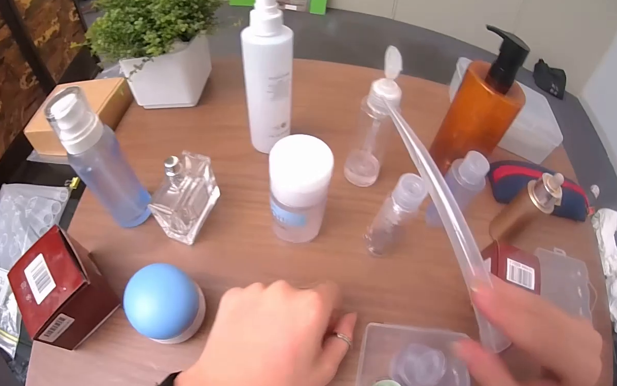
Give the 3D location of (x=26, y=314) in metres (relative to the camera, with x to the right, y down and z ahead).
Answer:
(-0.233, 0.092, 0.168)

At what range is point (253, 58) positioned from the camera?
0.876 ft

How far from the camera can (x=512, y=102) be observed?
0.263 metres

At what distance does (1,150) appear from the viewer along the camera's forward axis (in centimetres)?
69.0

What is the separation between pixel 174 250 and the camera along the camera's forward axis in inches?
11.37

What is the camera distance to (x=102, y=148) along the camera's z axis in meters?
0.221

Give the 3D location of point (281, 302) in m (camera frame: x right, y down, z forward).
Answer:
(-0.016, 0.065, 0.182)

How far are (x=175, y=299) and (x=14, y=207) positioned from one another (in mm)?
305

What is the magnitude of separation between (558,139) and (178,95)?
0.532m

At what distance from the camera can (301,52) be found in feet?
6.160

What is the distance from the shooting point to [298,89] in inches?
15.99

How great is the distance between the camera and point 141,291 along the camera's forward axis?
210 millimetres

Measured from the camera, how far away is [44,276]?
0.186m

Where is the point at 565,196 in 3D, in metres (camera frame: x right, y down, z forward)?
(0.377, -0.013, 0.348)
